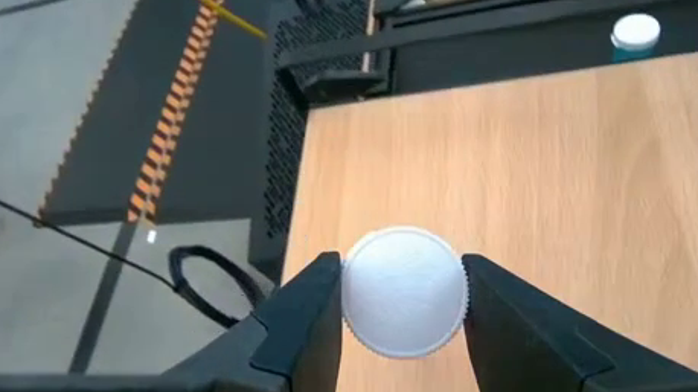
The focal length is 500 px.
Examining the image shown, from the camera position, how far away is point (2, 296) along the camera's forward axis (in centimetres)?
171.0

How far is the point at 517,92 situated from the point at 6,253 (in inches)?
82.36

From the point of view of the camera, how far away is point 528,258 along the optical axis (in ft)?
0.573

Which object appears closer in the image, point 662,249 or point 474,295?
point 474,295

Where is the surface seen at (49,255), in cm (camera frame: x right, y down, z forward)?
(-104.7, 20.8, 173.2)

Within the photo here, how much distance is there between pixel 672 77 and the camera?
0.192m

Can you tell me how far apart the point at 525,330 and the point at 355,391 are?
0.112m

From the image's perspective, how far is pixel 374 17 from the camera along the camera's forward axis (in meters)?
0.466

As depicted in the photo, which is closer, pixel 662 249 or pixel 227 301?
pixel 662 249

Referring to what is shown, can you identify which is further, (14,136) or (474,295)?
(14,136)

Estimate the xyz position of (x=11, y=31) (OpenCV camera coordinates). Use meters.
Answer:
(-1.838, -0.897, 2.695)

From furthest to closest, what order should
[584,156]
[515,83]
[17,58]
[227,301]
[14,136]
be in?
[17,58], [14,136], [227,301], [515,83], [584,156]

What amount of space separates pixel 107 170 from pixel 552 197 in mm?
1931

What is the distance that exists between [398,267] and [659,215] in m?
0.120

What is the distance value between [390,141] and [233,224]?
4.465ft

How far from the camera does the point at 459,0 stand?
0.438 m

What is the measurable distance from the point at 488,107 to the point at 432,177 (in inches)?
1.63

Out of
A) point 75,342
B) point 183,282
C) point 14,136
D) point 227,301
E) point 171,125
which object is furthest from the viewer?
point 14,136

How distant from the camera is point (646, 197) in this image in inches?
6.74

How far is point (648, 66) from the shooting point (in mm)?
198

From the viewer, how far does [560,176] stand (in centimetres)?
18.6

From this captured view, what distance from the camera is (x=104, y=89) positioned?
2.119 meters

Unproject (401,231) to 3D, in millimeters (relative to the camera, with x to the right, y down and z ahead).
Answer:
(11, 7, 102)
